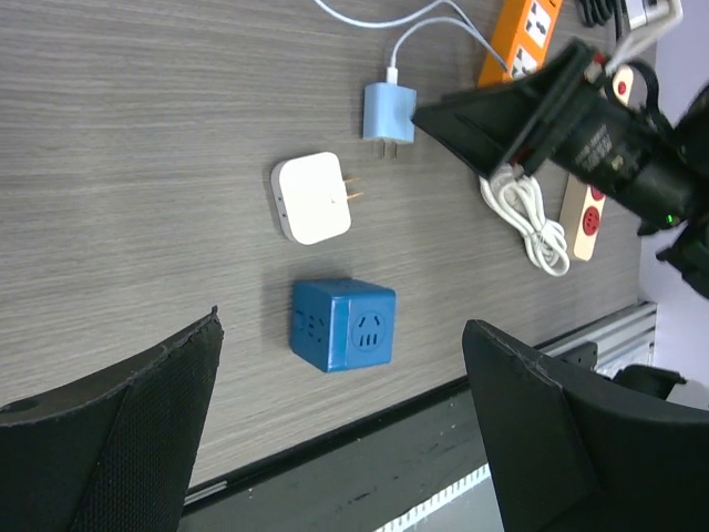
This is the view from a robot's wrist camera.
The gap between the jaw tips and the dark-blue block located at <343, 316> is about 16.0 centimetres.
